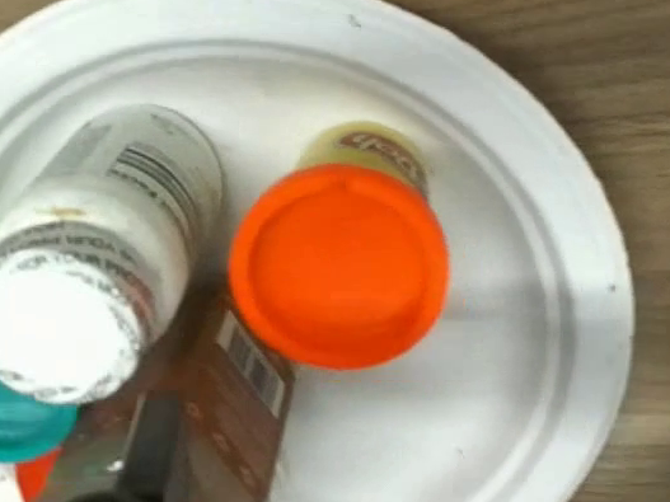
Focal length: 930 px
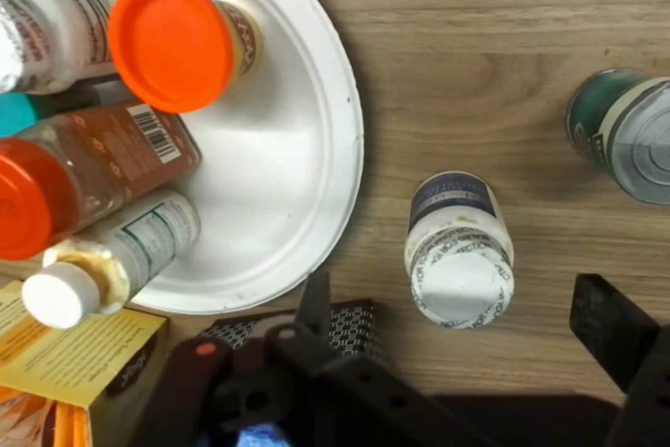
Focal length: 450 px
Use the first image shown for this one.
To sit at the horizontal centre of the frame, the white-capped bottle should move right.
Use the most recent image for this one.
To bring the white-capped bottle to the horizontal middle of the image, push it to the left.
